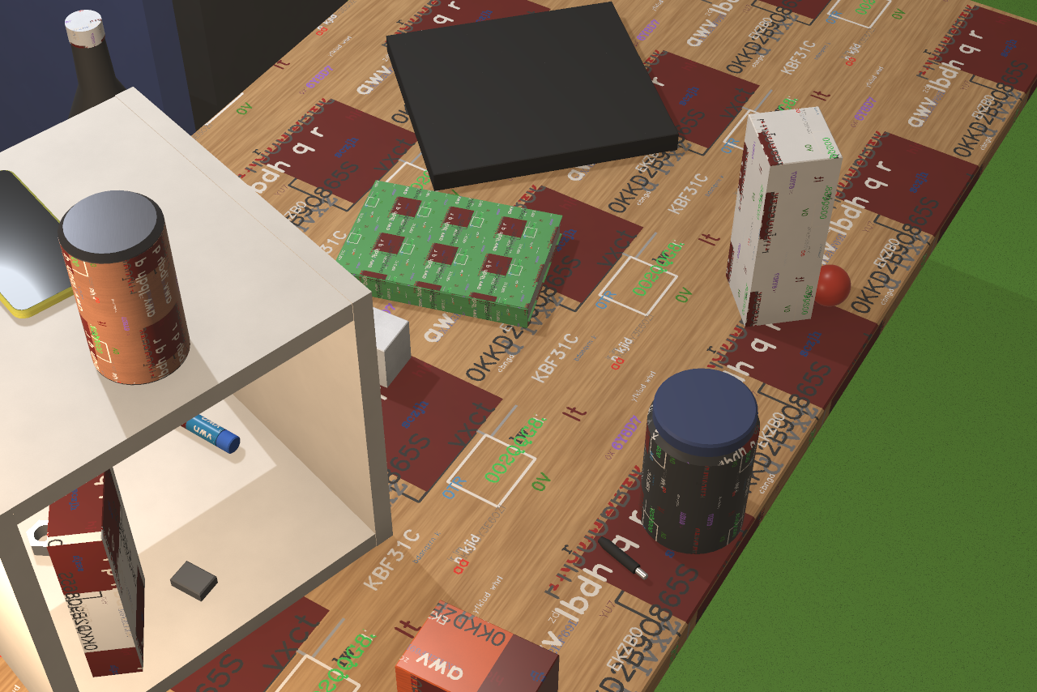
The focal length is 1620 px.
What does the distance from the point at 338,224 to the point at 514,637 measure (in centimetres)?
61.8

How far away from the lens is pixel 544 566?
4.393ft

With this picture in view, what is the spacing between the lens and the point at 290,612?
4.290 feet

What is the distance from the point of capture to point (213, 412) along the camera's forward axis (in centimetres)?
142.7

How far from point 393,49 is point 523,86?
15.6 cm

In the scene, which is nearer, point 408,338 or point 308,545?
point 308,545

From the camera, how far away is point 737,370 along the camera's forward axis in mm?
1487

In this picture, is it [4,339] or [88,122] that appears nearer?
[4,339]

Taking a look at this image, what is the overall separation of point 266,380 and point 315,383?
0.325 ft

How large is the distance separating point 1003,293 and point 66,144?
1.982m

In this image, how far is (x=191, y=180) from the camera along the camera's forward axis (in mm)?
1225

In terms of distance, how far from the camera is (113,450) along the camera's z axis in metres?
1.052

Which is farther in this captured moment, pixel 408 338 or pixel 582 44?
pixel 582 44

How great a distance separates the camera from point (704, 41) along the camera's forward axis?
1.821m

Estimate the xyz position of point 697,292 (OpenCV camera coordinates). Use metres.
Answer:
(0.172, -0.051, 1.554)

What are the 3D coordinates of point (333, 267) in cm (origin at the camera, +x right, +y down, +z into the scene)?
(-13.2, -5.6, 116.2)

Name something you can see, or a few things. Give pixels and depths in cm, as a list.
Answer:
- box [528, 95]: 172.0 cm
- can [125, 286]: 101.4 cm

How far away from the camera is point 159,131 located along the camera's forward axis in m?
1.263
